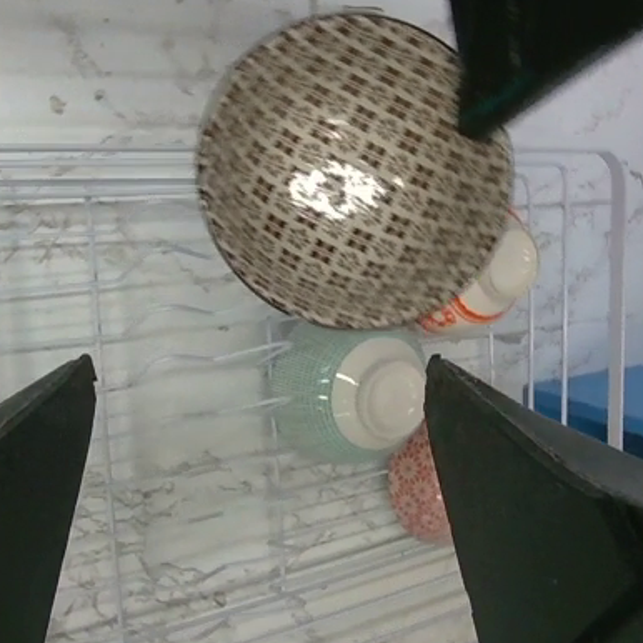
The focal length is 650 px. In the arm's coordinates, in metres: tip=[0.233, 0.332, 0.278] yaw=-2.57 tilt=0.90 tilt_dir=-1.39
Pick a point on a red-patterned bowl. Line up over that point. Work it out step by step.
Red-patterned bowl: at (418, 502)
Going straight down, the gripper lands at: (67, 301)
Offset right in the picture ≈ 0.222 m
Offset up in the picture ≈ -0.143 m
Picture right, in the arm's axes = (cos(yaw), sin(yaw)) = (cos(-2.57), sin(-2.57)) = (-0.841, -0.541)
Picture up, in the arm's axes = (-sin(yaw), cos(yaw)) = (0.541, -0.841)
Move = offset right × picture right + offset up × picture up = 0.222 × (-0.841, -0.541) + (-0.143) × (0.541, -0.841) = (-0.264, 0.000) m
New position = tip + move = (0.233, 0.332) + (-0.264, 0.000) = (-0.031, 0.332) m
Length of the move = √((-0.264)² + 0.000²) = 0.264 m
Lined up already (within 0.02 m)? 0.264 ≥ 0.02, so no
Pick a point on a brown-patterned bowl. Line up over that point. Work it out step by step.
Brown-patterned bowl: at (352, 205)
Going straight down, the gripper lands at: (67, 301)
Offset right in the picture ≈ 0.059 m
Offset up in the picture ≈ 0.044 m
Picture right, in the arm's axes = (cos(yaw), sin(yaw)) = (cos(-2.57), sin(-2.57)) = (-0.841, -0.541)
Picture up, in the arm's axes = (-sin(yaw), cos(yaw)) = (0.541, -0.841)
Move = offset right × picture right + offset up × picture up = 0.059 × (-0.841, -0.541) + 0.044 × (0.541, -0.841) = (-0.026, -0.069) m
New position = tip + move = (0.233, 0.332) + (-0.026, -0.069) = (0.207, 0.263) m
Length of the move = √((-0.026)² + (-0.069)²) = 0.074 m
Lined up already (within 0.02 m)? 0.074 ≥ 0.02, so no
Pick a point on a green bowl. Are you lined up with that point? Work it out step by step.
Green bowl: at (307, 377)
Going straight down, the gripper lands at: (67, 301)
Offset right in the picture ≈ 0.131 m
Offset up in the picture ≈ -0.047 m
Picture right, in the arm's axes = (cos(yaw), sin(yaw)) = (cos(-2.57), sin(-2.57)) = (-0.841, -0.541)
Picture up, in the arm's axes = (-sin(yaw), cos(yaw)) = (0.541, -0.841)
Move = offset right × picture right + offset up × picture up = 0.131 × (-0.841, -0.541) + (-0.047) × (0.541, -0.841) = (-0.136, -0.031) m
New position = tip + move = (0.233, 0.332) + (-0.136, -0.031) = (0.097, 0.301) m
Length of the move = √((-0.136)² + (-0.031)²) = 0.139 m
Lined up (within 0.02 m)? 0.139 ≥ 0.02, so no
